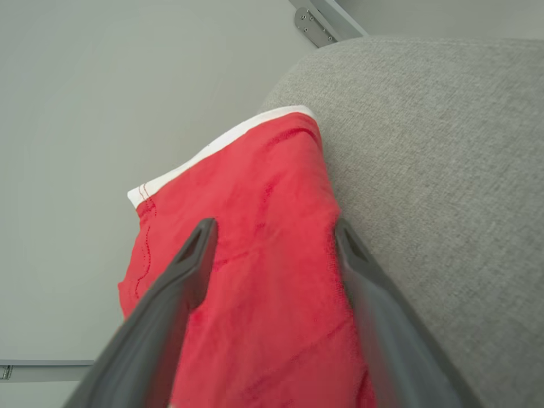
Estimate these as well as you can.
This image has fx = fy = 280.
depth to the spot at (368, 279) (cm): 8
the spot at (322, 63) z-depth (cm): 19
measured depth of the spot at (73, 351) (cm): 67
